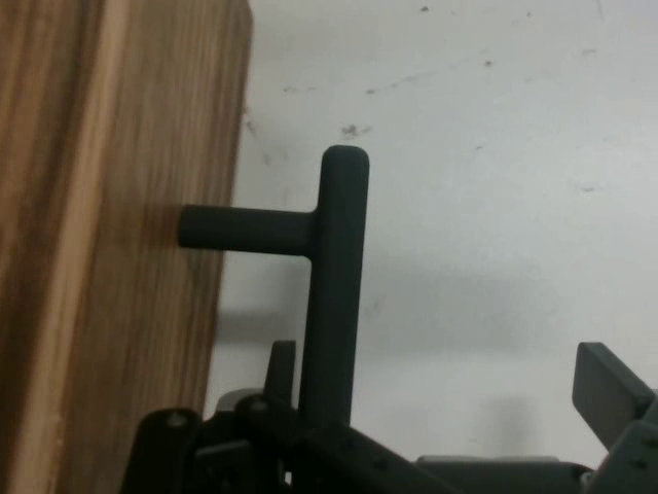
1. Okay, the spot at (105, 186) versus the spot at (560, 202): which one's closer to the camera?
spot at (105, 186)
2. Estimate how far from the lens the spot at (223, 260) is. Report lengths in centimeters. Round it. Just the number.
25
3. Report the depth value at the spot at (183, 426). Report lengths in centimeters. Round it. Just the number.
12
